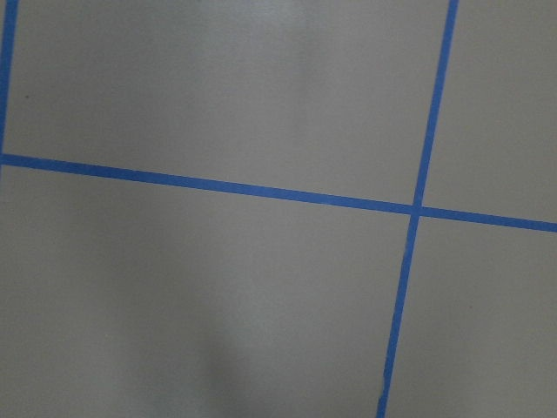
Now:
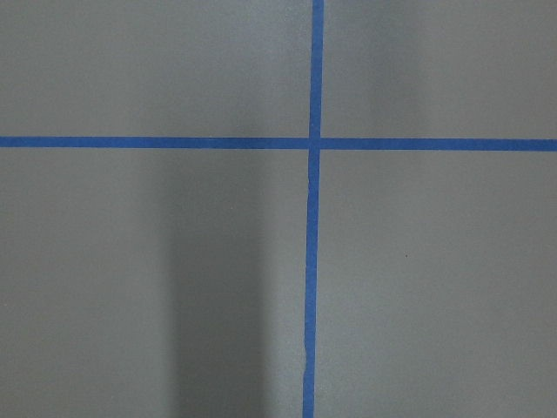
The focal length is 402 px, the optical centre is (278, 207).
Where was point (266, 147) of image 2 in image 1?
[375, 209]
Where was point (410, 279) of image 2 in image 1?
[470, 325]
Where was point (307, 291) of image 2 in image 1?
[392, 332]
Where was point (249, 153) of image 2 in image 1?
[360, 212]
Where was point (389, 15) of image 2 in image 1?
[488, 110]
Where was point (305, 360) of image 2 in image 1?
[381, 388]
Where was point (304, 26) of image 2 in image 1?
[421, 108]
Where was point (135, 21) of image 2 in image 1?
[271, 74]
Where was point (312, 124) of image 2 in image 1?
[416, 194]
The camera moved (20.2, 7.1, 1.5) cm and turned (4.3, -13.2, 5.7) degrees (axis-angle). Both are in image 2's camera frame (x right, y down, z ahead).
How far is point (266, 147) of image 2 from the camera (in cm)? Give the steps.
Same point in image 1: (375, 209)
Lens distortion: small
Without the rotation = (375, 209) rotated by (-4.3, 13.2, -5.7) degrees = (482, 225)
Parallax in x = 482 - 266 = 216 px
Pixels from centre = 482 - 278 = 204 px
Depth = (focal length * move right - pixels from centre * move ahead) / parallax = (402 * 20.2 - 204 * 1.5) / 216 = (8120.4 - 306) / 216 = 7814.4 / 216 = 36.2 cm
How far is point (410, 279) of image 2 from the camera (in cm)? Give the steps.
Same point in image 1: (470, 325)
Lens distortion: small
Without the rotation = (470, 325) rotated by (-4.3, 13.2, -5.7) degrees = (623, 352)
Parallax in x = 623 - 410 = 213 px
Pixels from centre = 623 - 278 = 345 px
Depth = (focal length * move right - pixels from centre * move ahead) / parallax = (402 * 20.2 - 345 * 1.5) / 213 = (8120.4 - 517.5) / 213 = 7602.9 / 213 = 35.7 cm
